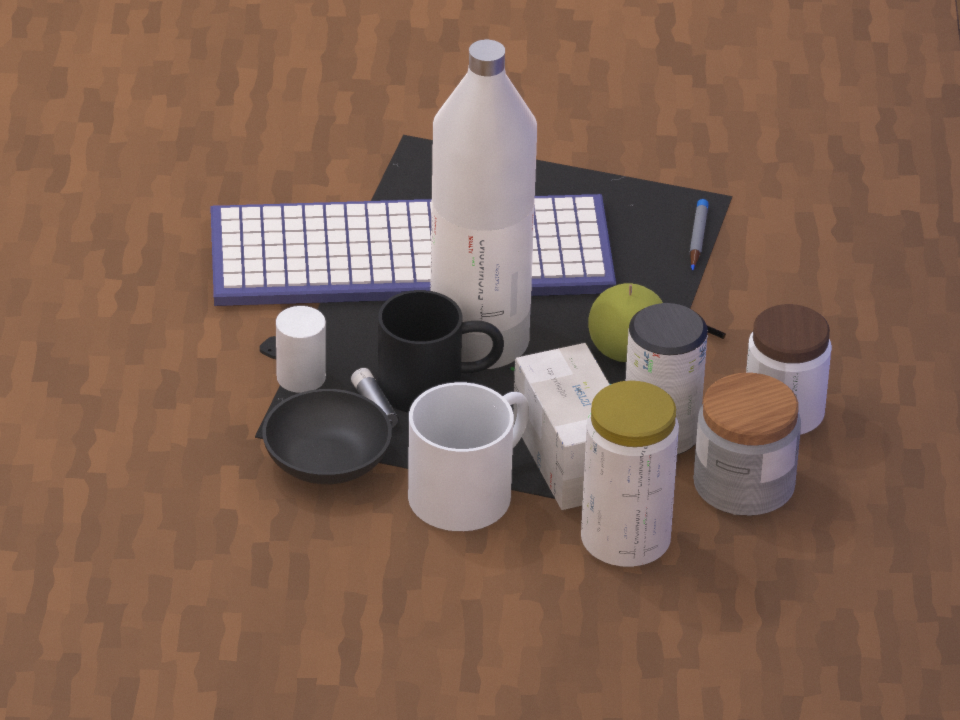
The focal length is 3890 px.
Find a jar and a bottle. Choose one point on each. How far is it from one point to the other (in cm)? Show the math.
Jar: at (629, 473), depth ~ 313.1 cm
Bottle: at (485, 204), depth ~ 327.1 cm
Offset across the image ~ 25.1 cm
Depth offset = 327.1 - 313.1 = 14.0 cm
Distance = sqrt(offset across the image**2 + depth offset**2) = sqrt(25.1**2 + 14.0**2) = 28.7 cm
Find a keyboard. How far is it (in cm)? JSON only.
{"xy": [385, 250], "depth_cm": 348.6}
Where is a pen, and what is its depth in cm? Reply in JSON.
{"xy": [698, 231], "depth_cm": 352.7}
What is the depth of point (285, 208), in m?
3.529
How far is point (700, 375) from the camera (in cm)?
326.5
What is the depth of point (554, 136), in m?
3.650
